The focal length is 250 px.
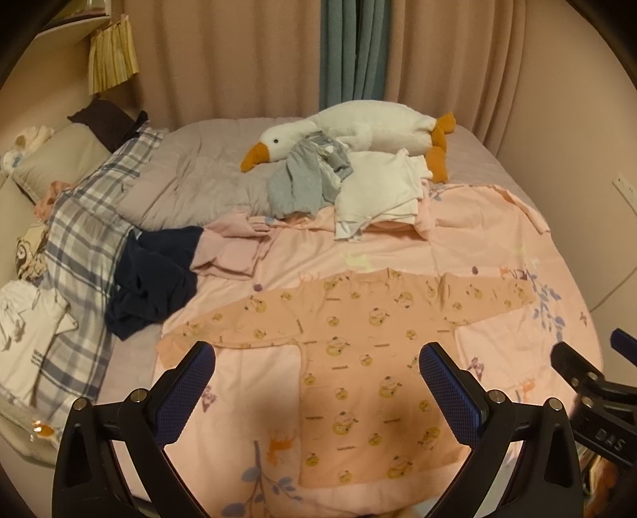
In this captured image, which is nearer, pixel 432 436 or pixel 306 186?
pixel 432 436

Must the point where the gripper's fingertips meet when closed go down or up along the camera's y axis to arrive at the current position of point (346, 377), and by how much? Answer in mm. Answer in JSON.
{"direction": "down", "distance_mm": 171}

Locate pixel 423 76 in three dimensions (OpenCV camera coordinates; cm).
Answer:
(55.3, -104.1, 89.3)

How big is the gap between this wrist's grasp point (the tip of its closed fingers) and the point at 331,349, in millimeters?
374

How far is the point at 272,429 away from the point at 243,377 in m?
0.122

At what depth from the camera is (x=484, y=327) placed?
19.32 inches

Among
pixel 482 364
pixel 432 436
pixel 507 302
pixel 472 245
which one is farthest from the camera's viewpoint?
pixel 472 245

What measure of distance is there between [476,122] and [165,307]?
1783mm

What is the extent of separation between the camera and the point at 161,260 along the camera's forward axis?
0.467 m

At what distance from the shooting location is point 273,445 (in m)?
0.362

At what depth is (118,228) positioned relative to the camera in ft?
1.921

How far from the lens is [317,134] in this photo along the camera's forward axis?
700 mm

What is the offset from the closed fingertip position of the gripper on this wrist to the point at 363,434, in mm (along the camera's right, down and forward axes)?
(82, 264, 244)

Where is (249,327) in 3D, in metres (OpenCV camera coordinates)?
(-0.152, 0.119, 0.508)

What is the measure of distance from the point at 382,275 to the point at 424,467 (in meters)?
0.456

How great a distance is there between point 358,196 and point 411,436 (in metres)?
0.583

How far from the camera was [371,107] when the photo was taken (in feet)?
2.471

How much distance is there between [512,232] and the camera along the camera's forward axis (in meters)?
0.643

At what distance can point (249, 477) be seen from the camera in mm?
320

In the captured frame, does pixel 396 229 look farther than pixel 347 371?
Yes

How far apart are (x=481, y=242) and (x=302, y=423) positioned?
71.1cm

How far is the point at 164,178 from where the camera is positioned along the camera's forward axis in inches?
26.67

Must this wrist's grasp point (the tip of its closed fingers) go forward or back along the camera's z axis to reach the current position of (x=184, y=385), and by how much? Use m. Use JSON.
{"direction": "back", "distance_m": 0.054}

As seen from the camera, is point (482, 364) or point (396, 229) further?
point (396, 229)

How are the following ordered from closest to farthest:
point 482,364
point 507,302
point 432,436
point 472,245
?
1. point 432,436
2. point 482,364
3. point 507,302
4. point 472,245

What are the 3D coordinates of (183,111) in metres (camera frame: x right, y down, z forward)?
(-0.760, -0.905, 0.992)

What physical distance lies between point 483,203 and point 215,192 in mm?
899
